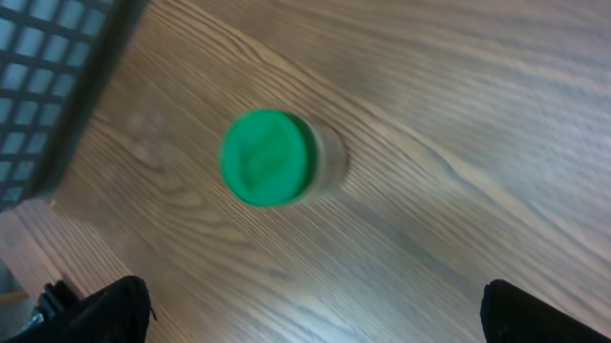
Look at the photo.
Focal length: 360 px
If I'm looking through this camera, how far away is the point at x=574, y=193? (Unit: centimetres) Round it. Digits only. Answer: 24
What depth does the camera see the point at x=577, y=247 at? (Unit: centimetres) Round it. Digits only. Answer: 23
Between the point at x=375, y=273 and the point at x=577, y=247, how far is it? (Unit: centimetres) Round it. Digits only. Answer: 14
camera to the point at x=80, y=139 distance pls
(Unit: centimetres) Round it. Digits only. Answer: 44
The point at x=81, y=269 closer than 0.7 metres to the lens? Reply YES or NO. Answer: YES
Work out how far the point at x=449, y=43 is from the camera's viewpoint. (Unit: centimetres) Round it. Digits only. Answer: 27
